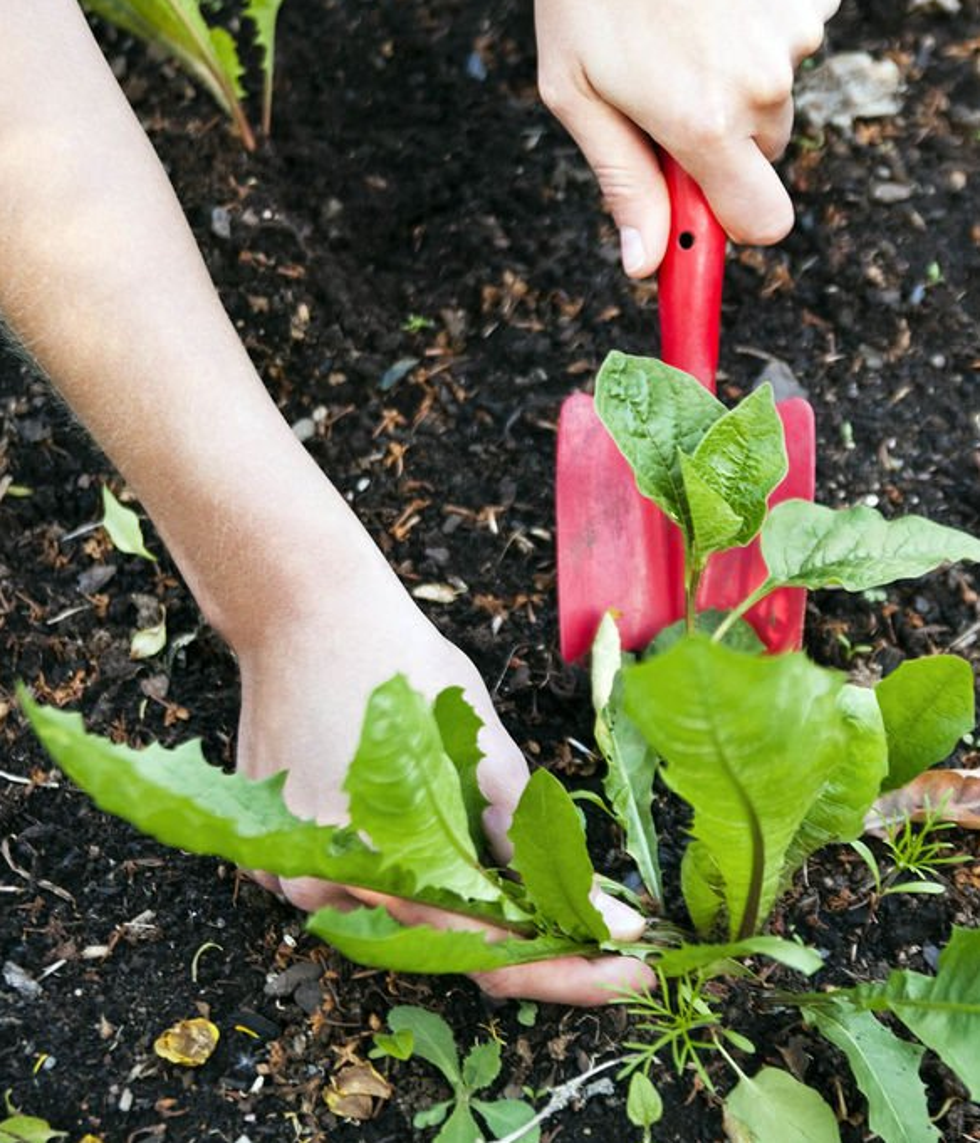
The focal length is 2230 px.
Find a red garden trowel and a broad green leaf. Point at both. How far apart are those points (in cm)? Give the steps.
Red garden trowel: pixel (608, 490), depth ≈ 72.2 cm
Broad green leaf: pixel (225, 814), depth ≈ 55.5 cm
Gap across the image ≈ 13.6 cm
Depth gap = 72.2 − 55.5 = 16.7 cm
Straight-line distance = √(gap across the image² + depth gap²) = √(13.6² + 16.7²) = 21.5 cm
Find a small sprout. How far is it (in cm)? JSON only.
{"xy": [123, 527], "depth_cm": 72.6}
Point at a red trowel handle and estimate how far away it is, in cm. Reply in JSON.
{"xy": [690, 277], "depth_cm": 70.1}
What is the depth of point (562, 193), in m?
0.83
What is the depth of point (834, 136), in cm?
83.7
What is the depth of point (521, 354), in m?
0.79
